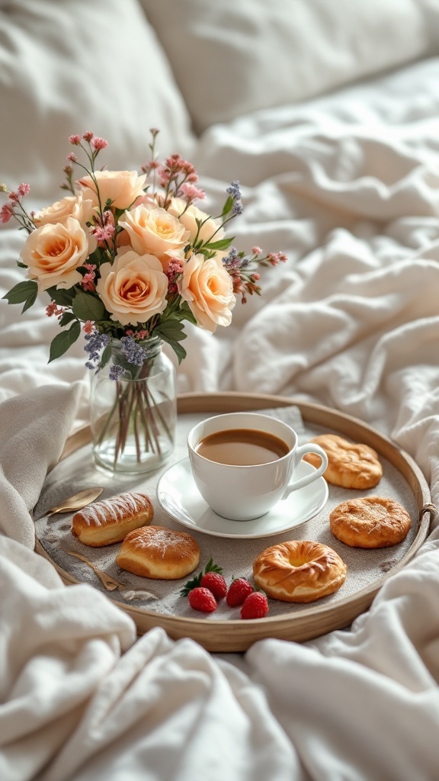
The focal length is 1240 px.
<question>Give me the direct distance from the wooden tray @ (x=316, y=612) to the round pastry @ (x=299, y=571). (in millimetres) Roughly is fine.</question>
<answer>around 42 mm</answer>
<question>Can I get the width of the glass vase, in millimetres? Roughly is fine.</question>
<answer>around 88 mm</answer>
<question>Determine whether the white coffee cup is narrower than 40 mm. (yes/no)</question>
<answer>no</answer>
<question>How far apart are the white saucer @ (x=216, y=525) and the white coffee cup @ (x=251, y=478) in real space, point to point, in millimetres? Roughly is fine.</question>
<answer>around 67 mm</answer>
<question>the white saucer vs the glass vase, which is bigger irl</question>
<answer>the white saucer</answer>
